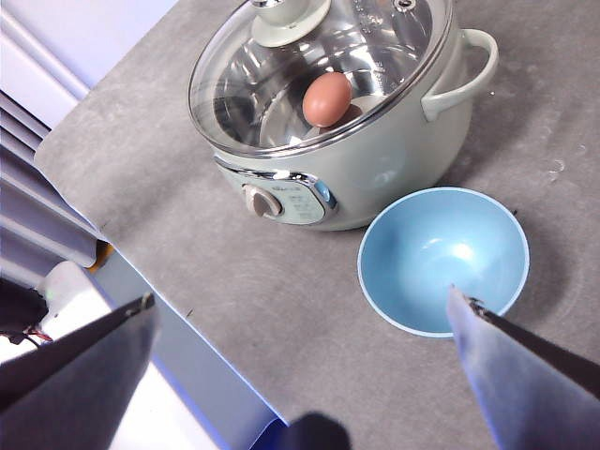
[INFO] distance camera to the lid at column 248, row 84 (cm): 45
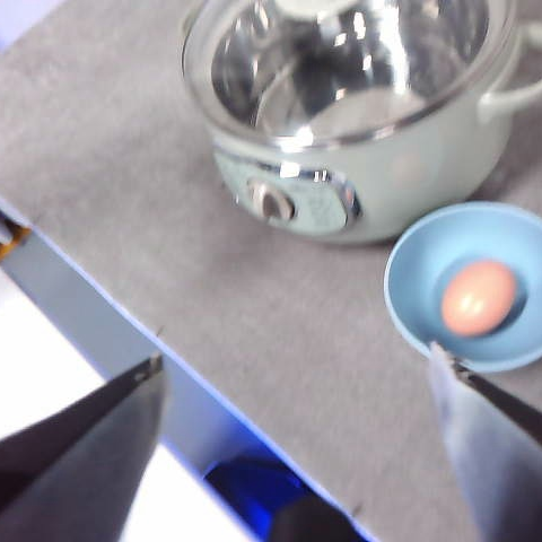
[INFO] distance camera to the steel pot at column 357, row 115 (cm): 49
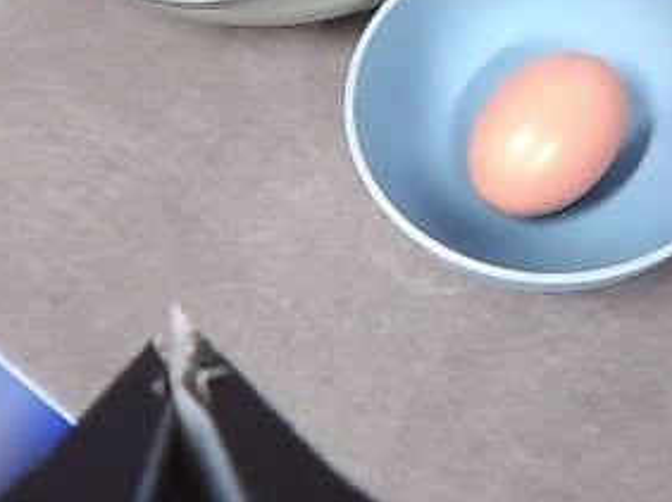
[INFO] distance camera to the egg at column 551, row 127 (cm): 34
